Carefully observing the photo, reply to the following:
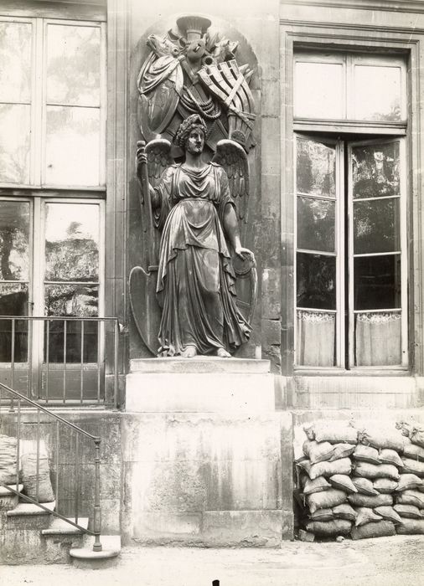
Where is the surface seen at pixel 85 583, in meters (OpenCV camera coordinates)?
(-0.93, 2.13, 6.16)

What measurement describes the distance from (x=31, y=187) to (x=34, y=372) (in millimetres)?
1816

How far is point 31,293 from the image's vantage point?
26.9 ft

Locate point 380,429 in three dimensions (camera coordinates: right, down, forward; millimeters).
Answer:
(1626, 1319, 8117)

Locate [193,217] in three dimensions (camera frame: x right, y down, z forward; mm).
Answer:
(-166, -701, 7789)

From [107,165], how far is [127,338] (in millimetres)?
1701

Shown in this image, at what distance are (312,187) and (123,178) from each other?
6.78ft

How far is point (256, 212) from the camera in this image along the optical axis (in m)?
8.20

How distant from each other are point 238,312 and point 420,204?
7.88 feet

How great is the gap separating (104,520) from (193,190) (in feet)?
10.1

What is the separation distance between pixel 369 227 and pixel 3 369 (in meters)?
4.04

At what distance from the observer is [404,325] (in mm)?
8836

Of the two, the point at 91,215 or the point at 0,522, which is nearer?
the point at 0,522

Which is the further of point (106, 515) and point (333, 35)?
point (333, 35)

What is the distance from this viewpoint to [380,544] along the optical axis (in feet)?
24.8

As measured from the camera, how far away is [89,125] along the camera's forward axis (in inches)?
335

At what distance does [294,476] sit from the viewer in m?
8.13

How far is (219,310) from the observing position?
7.80 m

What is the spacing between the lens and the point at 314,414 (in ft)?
27.6

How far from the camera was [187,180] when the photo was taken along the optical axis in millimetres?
7816
